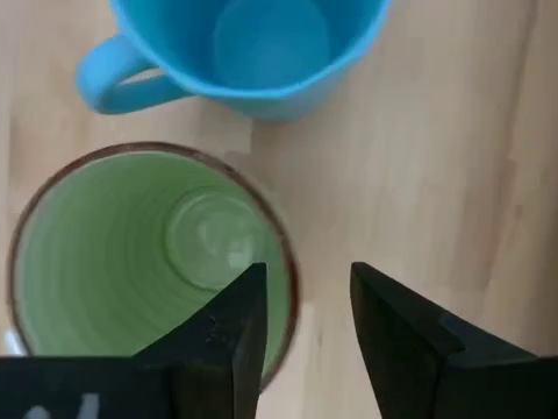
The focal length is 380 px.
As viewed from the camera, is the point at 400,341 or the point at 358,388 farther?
the point at 358,388

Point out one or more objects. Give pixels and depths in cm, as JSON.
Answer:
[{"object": "green mug", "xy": [141, 268], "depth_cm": 18.0}]

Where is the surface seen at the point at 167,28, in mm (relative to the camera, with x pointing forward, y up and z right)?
(147, 71, -43)

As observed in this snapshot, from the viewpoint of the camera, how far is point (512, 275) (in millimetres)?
208

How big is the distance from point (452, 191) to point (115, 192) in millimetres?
166

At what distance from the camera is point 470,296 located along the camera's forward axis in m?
0.21

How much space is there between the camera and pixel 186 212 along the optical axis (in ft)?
0.65

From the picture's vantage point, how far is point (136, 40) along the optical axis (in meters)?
0.12

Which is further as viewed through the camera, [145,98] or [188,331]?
[145,98]

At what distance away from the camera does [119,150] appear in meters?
0.13

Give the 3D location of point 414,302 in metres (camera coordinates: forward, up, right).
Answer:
(0.079, -0.019, 0.029)

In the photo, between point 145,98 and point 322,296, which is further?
point 322,296

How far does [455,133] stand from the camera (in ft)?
0.65

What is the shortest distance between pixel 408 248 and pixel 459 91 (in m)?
0.09

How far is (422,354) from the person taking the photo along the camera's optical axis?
65 mm

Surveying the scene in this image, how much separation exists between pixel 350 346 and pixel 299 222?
79 millimetres

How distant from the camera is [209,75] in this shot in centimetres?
19.0
